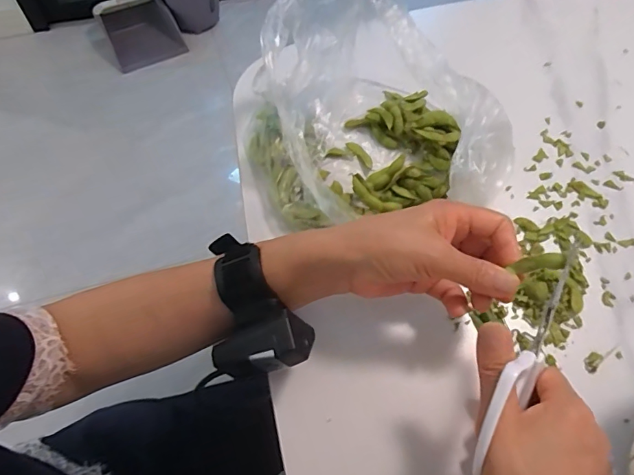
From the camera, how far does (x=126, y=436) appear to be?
499 mm

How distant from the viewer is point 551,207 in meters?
0.424

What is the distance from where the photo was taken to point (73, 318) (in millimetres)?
335

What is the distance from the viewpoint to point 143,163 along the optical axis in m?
1.320

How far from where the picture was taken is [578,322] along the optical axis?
365 mm

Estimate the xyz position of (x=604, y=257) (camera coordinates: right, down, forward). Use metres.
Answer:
(0.260, 0.018, 0.398)

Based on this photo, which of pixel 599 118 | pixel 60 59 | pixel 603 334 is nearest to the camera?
pixel 603 334

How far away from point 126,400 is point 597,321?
50.7 cm

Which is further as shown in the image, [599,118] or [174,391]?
[174,391]

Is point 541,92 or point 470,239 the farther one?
point 541,92

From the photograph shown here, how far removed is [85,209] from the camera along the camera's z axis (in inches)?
50.75

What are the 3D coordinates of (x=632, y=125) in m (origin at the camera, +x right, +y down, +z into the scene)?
(0.347, -0.122, 0.483)

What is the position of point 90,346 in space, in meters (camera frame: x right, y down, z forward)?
(-0.163, 0.079, 0.332)

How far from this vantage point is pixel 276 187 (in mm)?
404

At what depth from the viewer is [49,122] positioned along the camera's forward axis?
136.9 cm

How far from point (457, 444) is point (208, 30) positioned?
1.672 metres

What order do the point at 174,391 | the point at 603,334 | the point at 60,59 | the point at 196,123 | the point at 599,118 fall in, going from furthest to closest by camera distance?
the point at 60,59 > the point at 196,123 > the point at 174,391 > the point at 599,118 > the point at 603,334

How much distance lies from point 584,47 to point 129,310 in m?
0.587

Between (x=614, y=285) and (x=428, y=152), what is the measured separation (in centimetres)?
20.4

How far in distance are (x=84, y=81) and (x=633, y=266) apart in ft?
5.182

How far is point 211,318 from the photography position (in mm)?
336

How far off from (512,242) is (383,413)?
0.508 ft

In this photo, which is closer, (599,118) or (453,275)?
(453,275)
